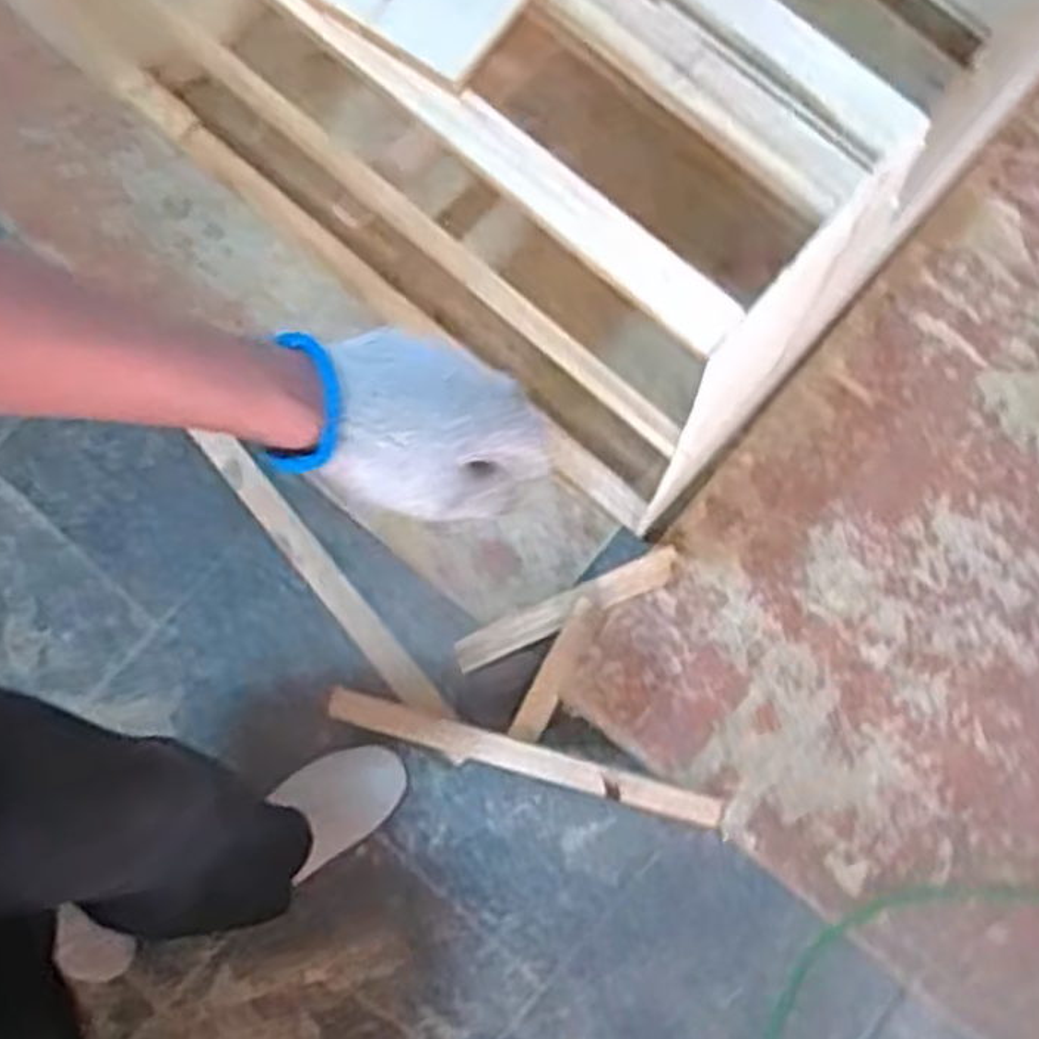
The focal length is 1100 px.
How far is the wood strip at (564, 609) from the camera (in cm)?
122.9
